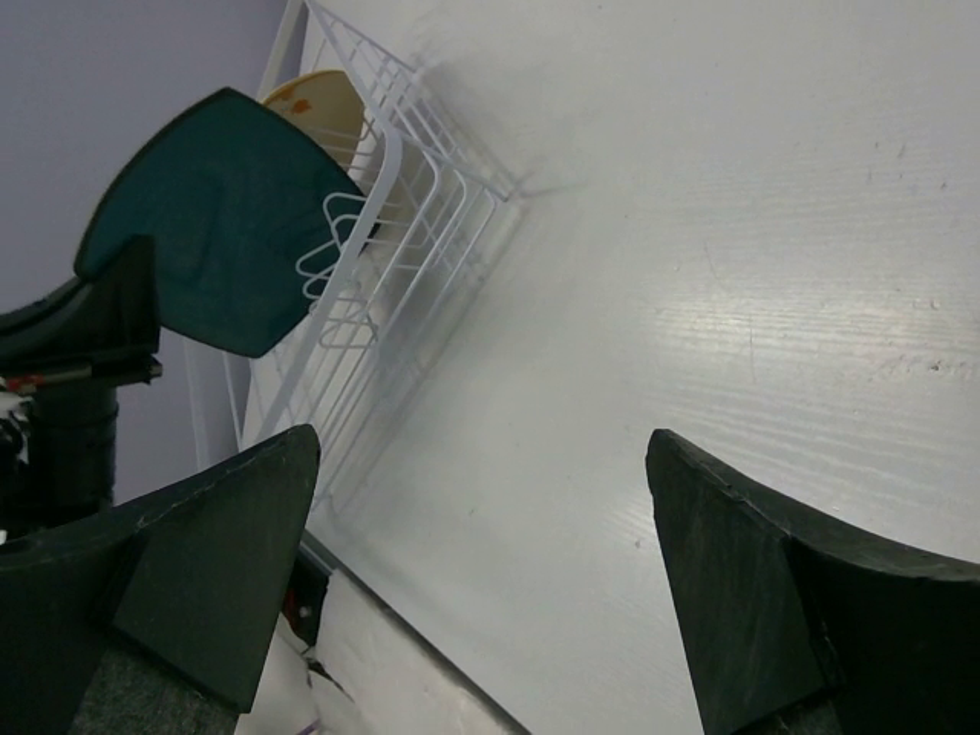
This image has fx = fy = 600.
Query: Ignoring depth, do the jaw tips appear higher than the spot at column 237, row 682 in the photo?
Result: Yes.
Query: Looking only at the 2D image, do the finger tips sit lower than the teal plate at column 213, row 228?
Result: Yes.
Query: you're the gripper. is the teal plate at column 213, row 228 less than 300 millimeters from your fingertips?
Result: No.
